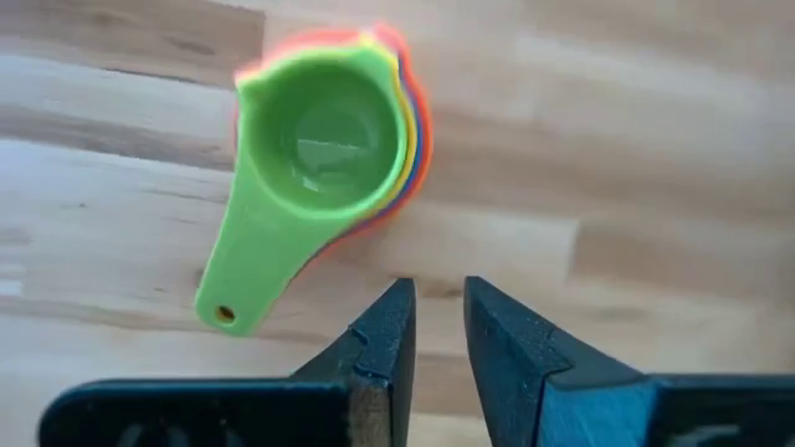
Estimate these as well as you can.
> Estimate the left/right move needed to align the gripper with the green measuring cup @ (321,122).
49 mm to the left
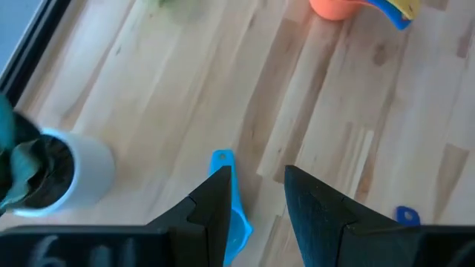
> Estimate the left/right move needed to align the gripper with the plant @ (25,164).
191 mm to the left
